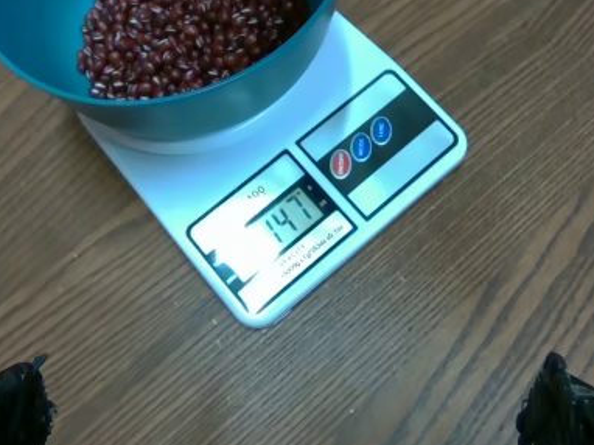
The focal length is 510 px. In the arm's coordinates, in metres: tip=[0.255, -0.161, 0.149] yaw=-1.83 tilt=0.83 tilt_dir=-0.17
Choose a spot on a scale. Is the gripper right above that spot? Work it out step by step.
Scale: at (395, 167)
Going straight down, the gripper lands at: (321, 403)
Offset right in the image: about 0.039 m
Offset up in the image: about 0.114 m
Image right, in the arm's axes = (cos(yaw), sin(yaw)) = (cos(-1.83), sin(-1.83)) = (-0.256, -0.967)
Image up, in the arm's axes = (-sin(yaw), cos(yaw)) = (0.967, -0.256)
Move = offset right * image right + offset up * image up = 0.039 * (-0.256, -0.967) + 0.114 * (0.967, -0.256) = (0.100, -0.067) m
Target = tip + move = (0.255, -0.161) + (0.100, -0.067) = (0.355, -0.228) m
Distance to move = sqrt(0.100^2 + (-0.067)^2) = 0.120 m
Lined up (within 0.02 m)? 0.120 >= 0.02, so no
